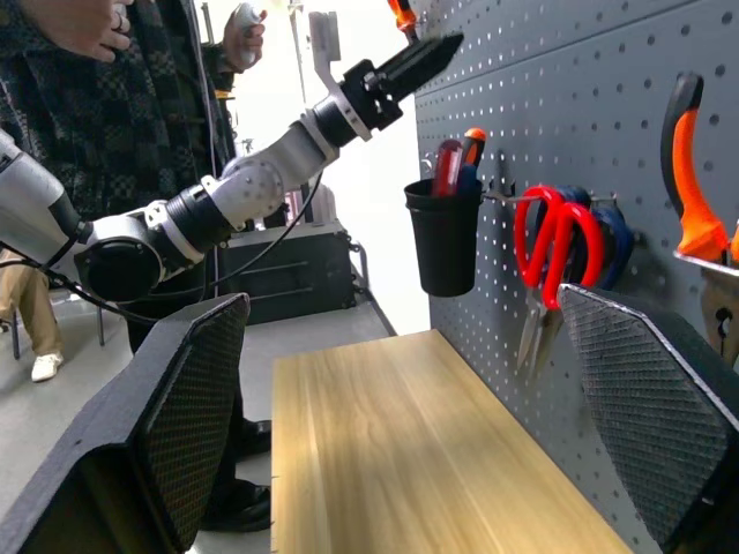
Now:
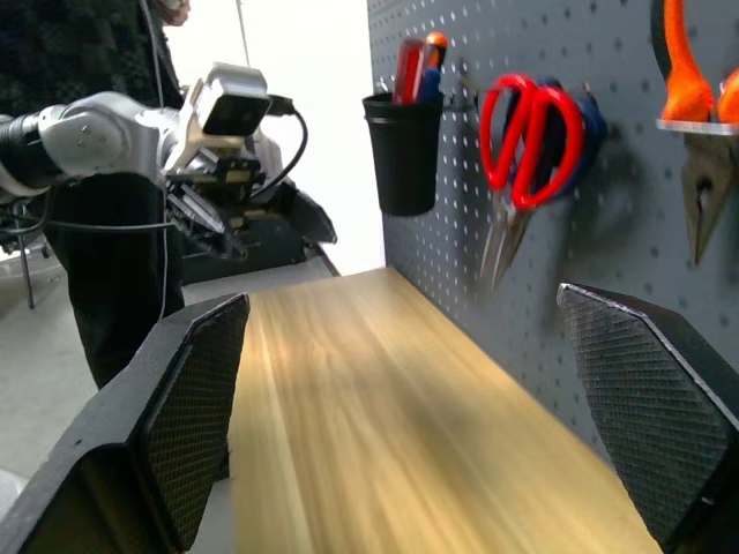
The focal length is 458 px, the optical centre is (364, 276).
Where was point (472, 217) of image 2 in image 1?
[511, 297]
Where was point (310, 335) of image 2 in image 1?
[352, 401]
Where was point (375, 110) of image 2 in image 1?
[416, 200]
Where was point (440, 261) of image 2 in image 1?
[482, 332]
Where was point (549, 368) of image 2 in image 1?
[588, 458]
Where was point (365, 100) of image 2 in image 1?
[406, 190]
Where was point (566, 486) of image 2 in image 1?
out of view
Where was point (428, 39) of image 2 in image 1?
[467, 134]
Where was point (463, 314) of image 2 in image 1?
[504, 388]
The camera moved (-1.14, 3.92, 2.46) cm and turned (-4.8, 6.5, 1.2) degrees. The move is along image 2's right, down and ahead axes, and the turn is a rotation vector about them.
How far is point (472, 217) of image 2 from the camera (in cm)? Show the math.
Match in image 1: (511, 297)
Lens distortion: small
Corrected for the turn = (511, 297) rotated by (4.8, -6.5, -1.2) degrees = (455, 256)
Disparity in y = 256 - 217 = 39 px
Pixels from centre = 256 - 276 = -20 px
Depth = (focal length · move down - pixels from centre · move ahead) / disparity = (458 · 3.92 - (-20) · 2.46) / 39 = (1795.36 - (-49.2)) / 39 = 1844.56 / 39 = 47.3 cm
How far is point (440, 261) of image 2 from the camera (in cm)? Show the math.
Match in image 1: (482, 332)
Lens distortion: small
Corrected for the turn = (482, 332) rotated by (4.8, -6.5, -1.2) degrees = (428, 291)
Disparity in y = 291 - 261 = 30 px
Pixels from centre = 291 - 276 = 15 px
Depth = (focal length · move down - pixels from centre · move ahead) / disparity = (458 · 3.92 - 15 · 2.46) / 30 = (1795.36 - 36.9) / 30 = 1758.46 / 30 = 58.6 cm
